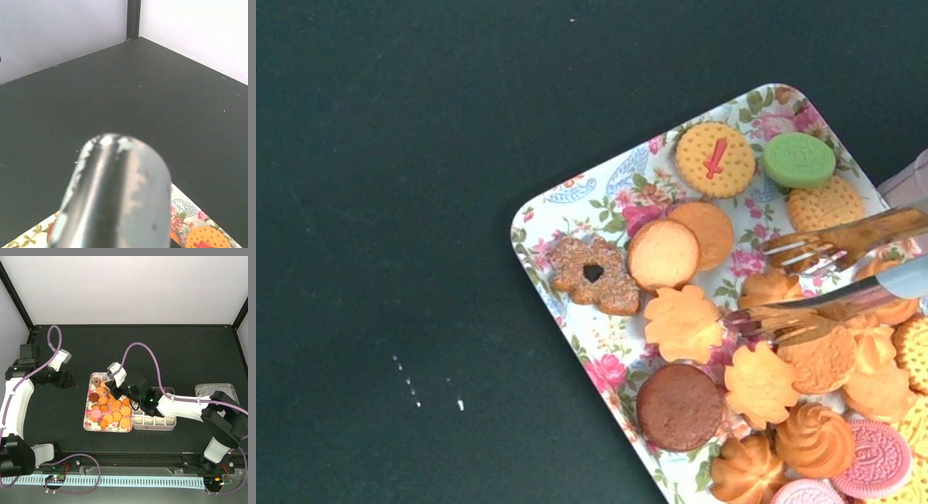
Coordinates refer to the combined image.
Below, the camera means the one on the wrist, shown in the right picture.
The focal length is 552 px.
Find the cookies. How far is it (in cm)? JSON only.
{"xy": [759, 386], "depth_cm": 28.8}
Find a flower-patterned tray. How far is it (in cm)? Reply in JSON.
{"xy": [588, 205], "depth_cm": 31.9}
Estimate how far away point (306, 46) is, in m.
0.32
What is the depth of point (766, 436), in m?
0.29
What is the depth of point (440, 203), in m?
0.31
